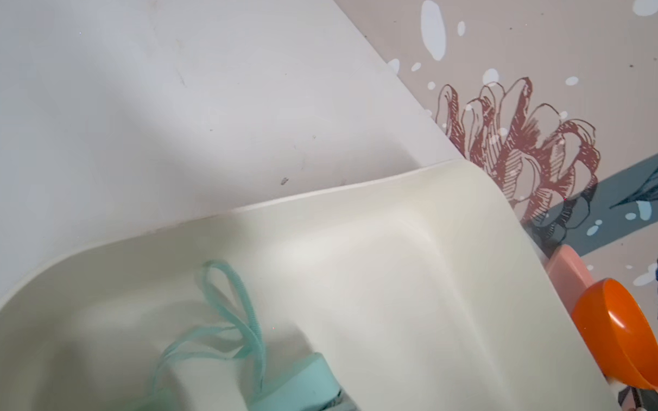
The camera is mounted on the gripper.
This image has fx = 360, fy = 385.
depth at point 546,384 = 0.320 m
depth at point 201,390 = 0.177 m
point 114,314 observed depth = 0.169 m
